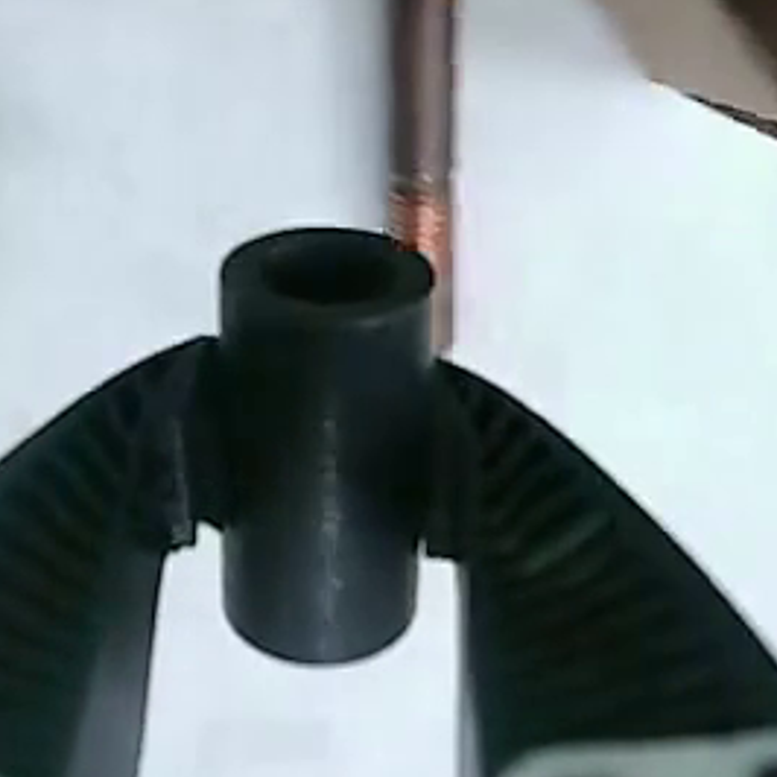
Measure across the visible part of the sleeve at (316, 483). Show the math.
True size ≈ 4.4 cm
Edge pixels: (308, 664), (329, 229)
Size in pixels = √((329 − 308)² + (664 − 229)²) = 436 px
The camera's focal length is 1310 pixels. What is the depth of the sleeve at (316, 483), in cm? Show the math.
Depth = focal length × true size ÷ size in pixels = 1310 × 4.4 ÷ 436 = 13.2 cm
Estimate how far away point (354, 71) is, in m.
0.195
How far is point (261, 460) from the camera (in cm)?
12.7
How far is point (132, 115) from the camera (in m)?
0.193
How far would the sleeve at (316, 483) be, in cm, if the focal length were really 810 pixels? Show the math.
Depth = focal length × true size ÷ size in pixels = 810 × 4.4 ÷ 436 = 8.2 cm
